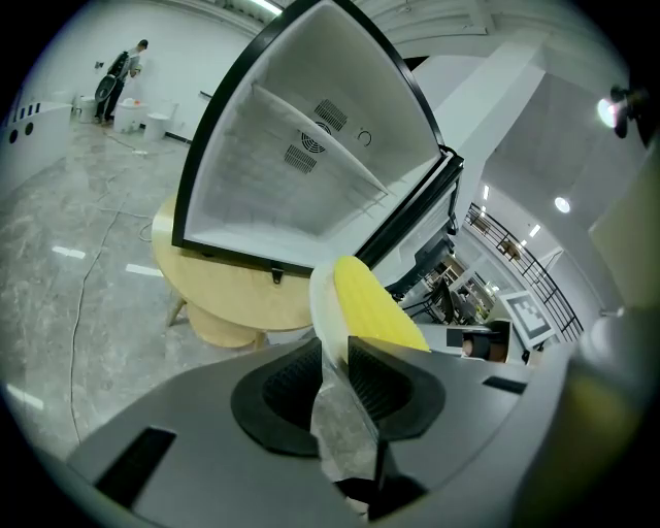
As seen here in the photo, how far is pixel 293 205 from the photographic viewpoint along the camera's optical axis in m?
0.468

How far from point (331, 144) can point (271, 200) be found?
259 mm

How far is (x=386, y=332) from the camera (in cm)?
11.2

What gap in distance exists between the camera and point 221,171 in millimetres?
308

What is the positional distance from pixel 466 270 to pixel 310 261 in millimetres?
6147

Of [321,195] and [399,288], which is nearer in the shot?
[321,195]

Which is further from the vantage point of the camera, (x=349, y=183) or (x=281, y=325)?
(x=349, y=183)

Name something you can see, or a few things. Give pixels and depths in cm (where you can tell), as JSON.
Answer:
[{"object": "corn", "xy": [376, 311], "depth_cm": 12.1}, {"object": "person", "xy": [121, 74]}]

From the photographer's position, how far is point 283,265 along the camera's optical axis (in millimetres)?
347

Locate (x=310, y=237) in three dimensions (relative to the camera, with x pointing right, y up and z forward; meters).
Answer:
(-0.065, 0.083, 0.495)

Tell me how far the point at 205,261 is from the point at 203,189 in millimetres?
142

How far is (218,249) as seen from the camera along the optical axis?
248 millimetres

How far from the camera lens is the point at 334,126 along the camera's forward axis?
335 millimetres

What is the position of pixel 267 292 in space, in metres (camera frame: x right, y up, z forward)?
(-0.133, -0.061, 0.309)

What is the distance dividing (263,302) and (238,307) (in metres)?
0.051

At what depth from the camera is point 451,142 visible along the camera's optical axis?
0.370 meters

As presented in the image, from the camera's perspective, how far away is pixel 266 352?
0.240 feet

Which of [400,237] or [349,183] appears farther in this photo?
[349,183]
